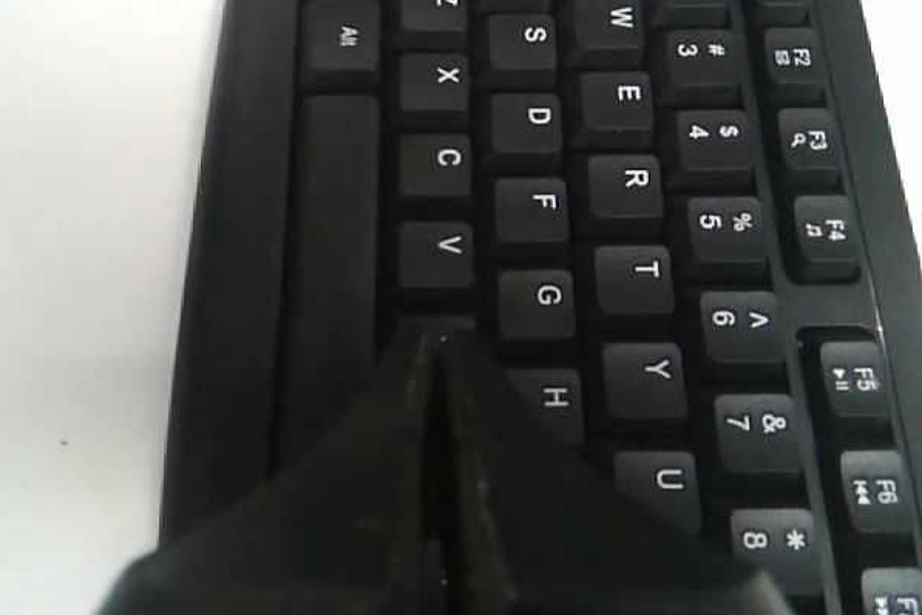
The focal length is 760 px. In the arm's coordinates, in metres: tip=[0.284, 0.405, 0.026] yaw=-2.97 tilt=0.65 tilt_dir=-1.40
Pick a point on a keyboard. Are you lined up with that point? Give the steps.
Keyboard: at (556, 113)
Spot straight below the gripper: (433, 428)
Error right in the image ≈ 0.025 m
Error up in the image ≈ 0.063 m
Image right, in the arm's axes = (cos(yaw), sin(yaw)) = (cos(-2.97), sin(-2.97)) = (-0.985, -0.171)
Image up, in the arm's axes = (-sin(yaw), cos(yaw)) = (0.171, -0.985)
Move = error right × image right + error up × image up = 0.025 × (-0.985, -0.171) + 0.063 × (0.171, -0.985) = (-0.014, -0.066) m
New position = tip + move = (0.284, 0.405) + (-0.014, -0.066) = (0.270, 0.339) m
Length of the move = √((-0.014)² + (-0.066)²) = 0.067 m
Lined up (within 0.02 m)? 0.067 ≥ 0.02, so no
